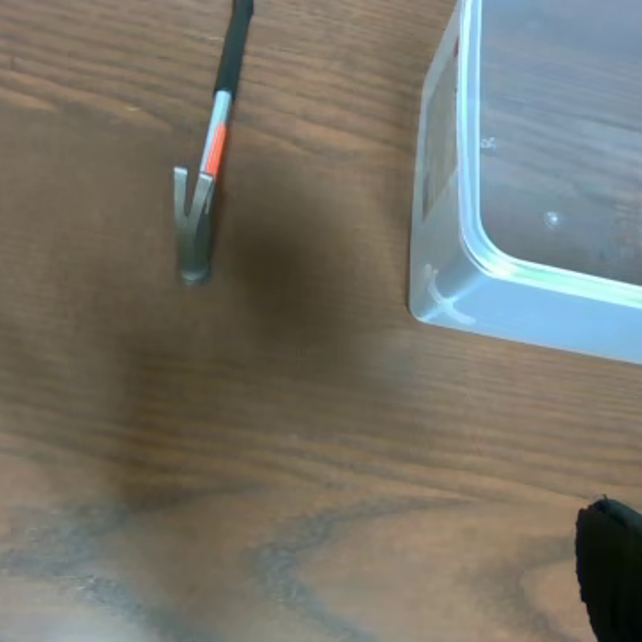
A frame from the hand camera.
hand lateral shift for the container at column 639, row 216 ... right: 8.1 in
fingertips to the container at column 639, row 216 along approach axis ... 10.7 in
